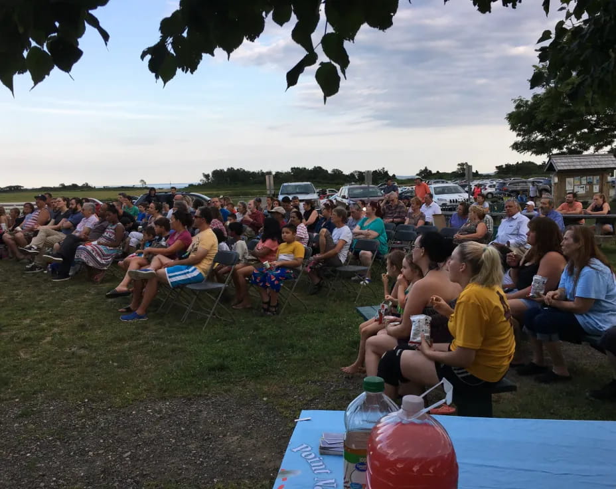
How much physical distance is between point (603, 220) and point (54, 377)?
40.0ft

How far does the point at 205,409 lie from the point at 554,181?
62.7 ft

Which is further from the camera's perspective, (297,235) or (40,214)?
(40,214)

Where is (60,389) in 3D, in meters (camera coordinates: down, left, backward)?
(1.29, 2.21, -4.62)

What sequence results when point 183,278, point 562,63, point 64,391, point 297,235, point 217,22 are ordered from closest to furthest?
point 217,22, point 562,63, point 64,391, point 183,278, point 297,235

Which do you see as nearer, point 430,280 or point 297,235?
point 430,280

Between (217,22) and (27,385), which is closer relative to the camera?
(217,22)

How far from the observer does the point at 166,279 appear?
21.9 feet

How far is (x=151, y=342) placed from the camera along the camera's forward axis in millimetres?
5906

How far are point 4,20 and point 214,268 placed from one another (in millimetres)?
6272

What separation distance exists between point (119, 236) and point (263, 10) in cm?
850

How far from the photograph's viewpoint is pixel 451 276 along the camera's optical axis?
315 centimetres

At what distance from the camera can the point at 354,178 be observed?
5009 centimetres

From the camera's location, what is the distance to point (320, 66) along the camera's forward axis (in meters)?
1.70

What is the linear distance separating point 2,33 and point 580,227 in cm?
404

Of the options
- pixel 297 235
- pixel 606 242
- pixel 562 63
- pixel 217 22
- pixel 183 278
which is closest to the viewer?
pixel 217 22

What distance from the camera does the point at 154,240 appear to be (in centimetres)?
819

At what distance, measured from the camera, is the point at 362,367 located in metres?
4.65

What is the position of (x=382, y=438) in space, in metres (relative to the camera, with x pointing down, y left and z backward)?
(0.52, -0.20, -1.40)

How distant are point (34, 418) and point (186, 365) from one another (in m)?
1.42

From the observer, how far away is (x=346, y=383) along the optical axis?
14.7ft

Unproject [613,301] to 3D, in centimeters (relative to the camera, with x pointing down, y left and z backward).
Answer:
(44, -238, -404)

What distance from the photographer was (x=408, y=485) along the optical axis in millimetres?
1310
